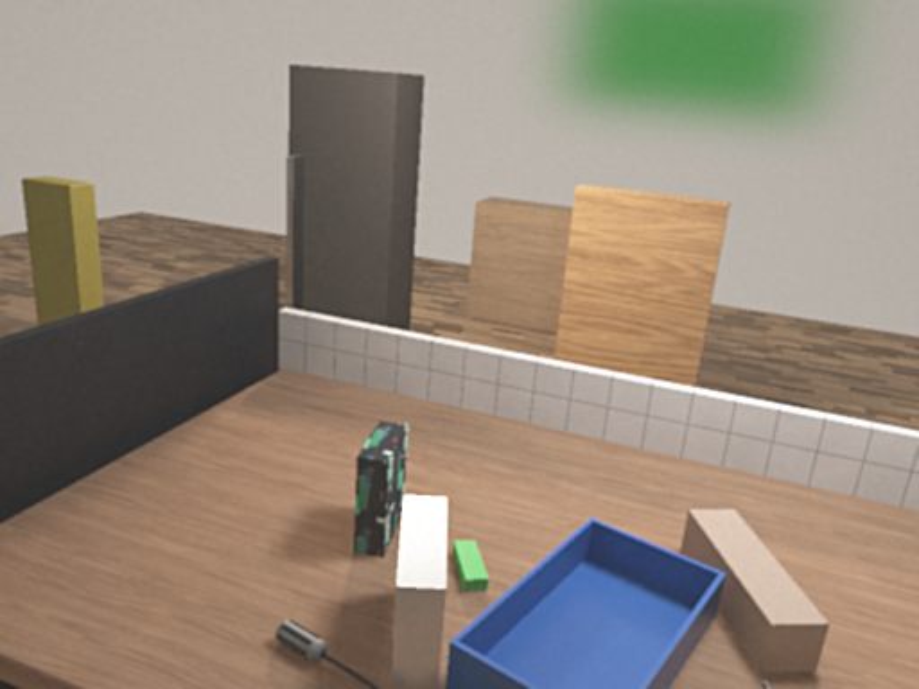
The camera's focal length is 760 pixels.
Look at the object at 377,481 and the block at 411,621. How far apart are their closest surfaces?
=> 6 cm
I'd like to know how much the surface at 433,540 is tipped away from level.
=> 0°
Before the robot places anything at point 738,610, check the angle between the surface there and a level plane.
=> 90°
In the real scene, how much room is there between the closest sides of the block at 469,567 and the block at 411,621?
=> 3 cm
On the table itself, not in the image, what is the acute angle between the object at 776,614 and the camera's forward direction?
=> 8°
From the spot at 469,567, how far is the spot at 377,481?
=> 13 cm
